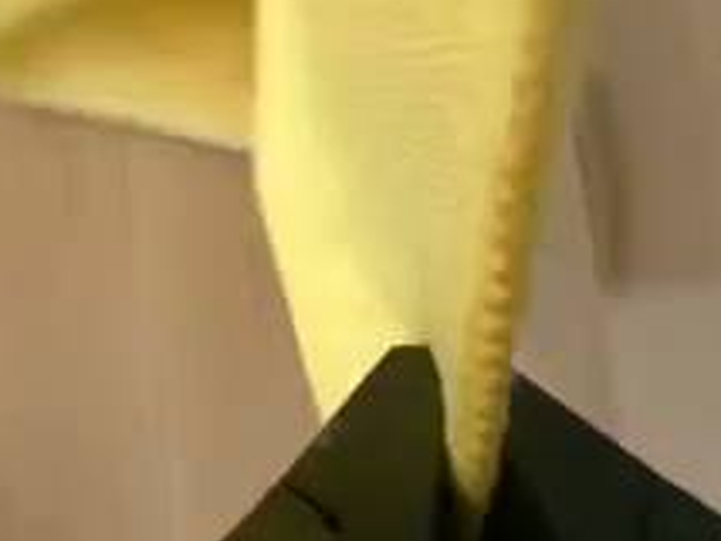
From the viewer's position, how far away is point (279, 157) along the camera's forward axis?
0.195m

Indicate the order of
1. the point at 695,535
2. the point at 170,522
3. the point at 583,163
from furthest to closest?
the point at 583,163 → the point at 170,522 → the point at 695,535

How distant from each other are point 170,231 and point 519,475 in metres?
0.132

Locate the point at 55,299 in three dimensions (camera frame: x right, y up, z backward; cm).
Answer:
(-5.3, -0.5, -19.1)

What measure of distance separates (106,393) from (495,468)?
12.2 centimetres

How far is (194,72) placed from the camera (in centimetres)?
19.6

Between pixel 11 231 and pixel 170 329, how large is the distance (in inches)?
1.28

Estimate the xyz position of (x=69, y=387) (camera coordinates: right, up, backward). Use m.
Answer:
(-0.050, -0.020, -0.189)

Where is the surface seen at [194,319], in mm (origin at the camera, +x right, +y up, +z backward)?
(-30, -9, -199)

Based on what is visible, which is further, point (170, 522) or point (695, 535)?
point (170, 522)

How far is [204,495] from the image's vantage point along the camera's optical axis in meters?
0.194

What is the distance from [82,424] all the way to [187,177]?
0.048m

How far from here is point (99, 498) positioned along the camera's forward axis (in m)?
0.188

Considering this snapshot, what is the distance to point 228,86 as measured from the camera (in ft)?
0.647

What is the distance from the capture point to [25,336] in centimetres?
18.8

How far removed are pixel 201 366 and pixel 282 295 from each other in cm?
2.0

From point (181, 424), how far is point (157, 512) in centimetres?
1.5

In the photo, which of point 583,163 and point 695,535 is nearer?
point 695,535

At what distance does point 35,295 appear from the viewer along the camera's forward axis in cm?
19.0

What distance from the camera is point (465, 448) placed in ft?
0.281

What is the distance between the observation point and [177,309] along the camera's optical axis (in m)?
0.198

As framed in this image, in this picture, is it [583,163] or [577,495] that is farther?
[583,163]

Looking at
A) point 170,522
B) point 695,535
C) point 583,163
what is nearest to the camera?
point 695,535
